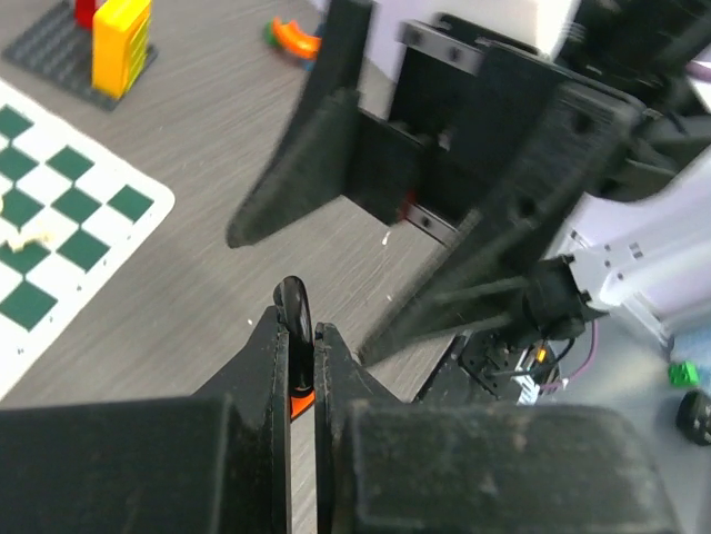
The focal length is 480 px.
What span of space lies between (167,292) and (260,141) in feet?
0.835

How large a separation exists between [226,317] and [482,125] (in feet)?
1.189

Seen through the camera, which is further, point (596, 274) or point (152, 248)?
point (596, 274)

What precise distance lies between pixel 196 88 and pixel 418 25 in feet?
1.615

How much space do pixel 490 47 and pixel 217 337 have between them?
38.0cm

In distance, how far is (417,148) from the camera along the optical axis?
0.225 meters

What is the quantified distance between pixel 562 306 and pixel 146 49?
0.602 meters

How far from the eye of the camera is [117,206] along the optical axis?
1.596 ft

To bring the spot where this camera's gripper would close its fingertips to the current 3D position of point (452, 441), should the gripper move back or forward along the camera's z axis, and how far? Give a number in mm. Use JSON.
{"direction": "back", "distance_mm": 115}

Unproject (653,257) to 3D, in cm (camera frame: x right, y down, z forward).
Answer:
(29.5, -0.9, 49.7)

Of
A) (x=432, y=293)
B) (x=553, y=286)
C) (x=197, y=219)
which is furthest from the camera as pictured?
(x=553, y=286)

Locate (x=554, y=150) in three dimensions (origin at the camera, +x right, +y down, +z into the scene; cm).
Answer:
(6.7, -3.9, 16.8)

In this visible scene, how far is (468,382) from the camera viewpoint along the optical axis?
0.603m

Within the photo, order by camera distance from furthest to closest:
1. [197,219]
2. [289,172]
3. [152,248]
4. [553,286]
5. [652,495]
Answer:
[553,286]
[197,219]
[152,248]
[289,172]
[652,495]

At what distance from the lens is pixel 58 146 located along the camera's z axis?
48.5cm

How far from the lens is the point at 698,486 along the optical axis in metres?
0.713

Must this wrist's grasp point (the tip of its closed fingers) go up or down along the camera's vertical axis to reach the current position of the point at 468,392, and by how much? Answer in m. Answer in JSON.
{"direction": "down", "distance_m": 0.134}

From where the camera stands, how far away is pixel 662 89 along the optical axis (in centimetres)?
23.1

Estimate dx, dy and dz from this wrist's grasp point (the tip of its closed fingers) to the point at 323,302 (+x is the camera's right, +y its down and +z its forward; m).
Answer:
(-0.023, 0.022, 0.410)

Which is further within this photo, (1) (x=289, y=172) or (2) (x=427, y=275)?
(1) (x=289, y=172)

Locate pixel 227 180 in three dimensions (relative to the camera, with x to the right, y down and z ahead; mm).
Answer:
(-156, -104, 572)

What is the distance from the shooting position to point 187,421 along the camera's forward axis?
3.7 centimetres

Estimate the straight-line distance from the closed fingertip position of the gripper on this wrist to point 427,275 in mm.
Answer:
55

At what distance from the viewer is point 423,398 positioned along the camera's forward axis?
22.16 inches

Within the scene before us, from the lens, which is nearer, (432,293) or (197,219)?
(432,293)

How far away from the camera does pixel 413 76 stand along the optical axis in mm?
224

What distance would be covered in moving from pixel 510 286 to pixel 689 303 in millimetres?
804
